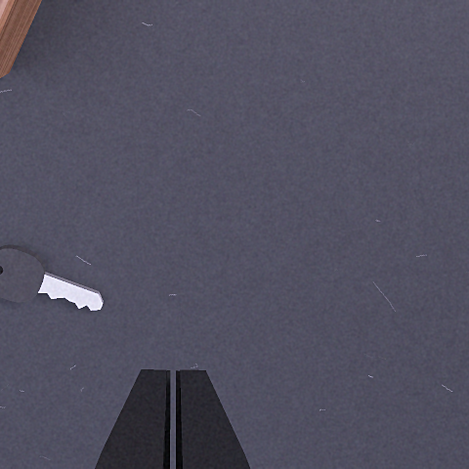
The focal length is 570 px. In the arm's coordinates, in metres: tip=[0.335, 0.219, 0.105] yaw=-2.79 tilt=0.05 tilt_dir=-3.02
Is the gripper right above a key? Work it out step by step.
Key: at (32, 279)
Spot straight below the gripper: (158, 195)
Gap right in the picture: about -0.045 m
Gap up in the picture: about -0.030 m
Picture right, in the arm's axes = (cos(yaw), sin(yaw)) = (cos(-2.79), sin(-2.79)) = (-0.939, -0.344)
Picture up, in the arm's axes = (-sin(yaw), cos(yaw)) = (0.344, -0.939)
Move = gap right * picture right + gap up * picture up = -0.045 * (-0.939, -0.344) + (-0.030) * (0.344, -0.939) = (0.032, 0.044) m
Goal = tip + move = (0.335, 0.219) + (0.032, 0.044) = (0.367, 0.263) m
Length of the move = sqrt(0.032^2 + 0.044^2) = 0.054 m
Lined up (within 0.02 m)? 0.054 >= 0.02, so no
